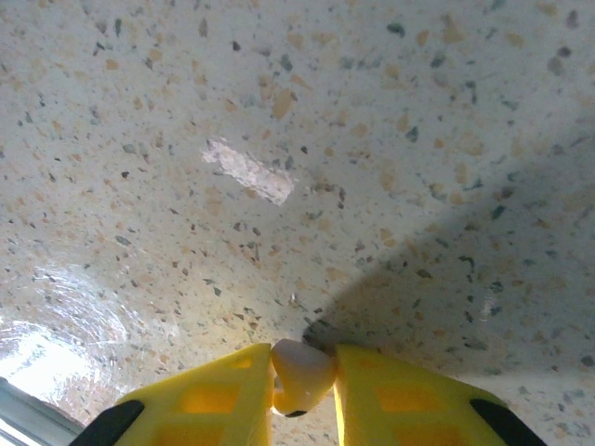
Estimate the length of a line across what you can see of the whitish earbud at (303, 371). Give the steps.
Actual span ≈ 1.7 cm
Endpoints: (303, 343), (303, 413)
Span in pixels = 413 - 343 = 70 px
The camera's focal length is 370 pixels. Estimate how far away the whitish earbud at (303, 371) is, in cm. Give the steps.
Distance from the camera = focal length * actual span / span in pixels = 370 * 1.7 / 70 = 9.0 cm
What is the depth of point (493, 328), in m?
0.075
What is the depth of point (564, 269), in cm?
6.6
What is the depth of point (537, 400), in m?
0.080
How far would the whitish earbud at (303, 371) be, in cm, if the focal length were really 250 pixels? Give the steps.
Distance from the camera = focal length * actual span / span in pixels = 250 * 1.7 / 70 = 6.1 cm
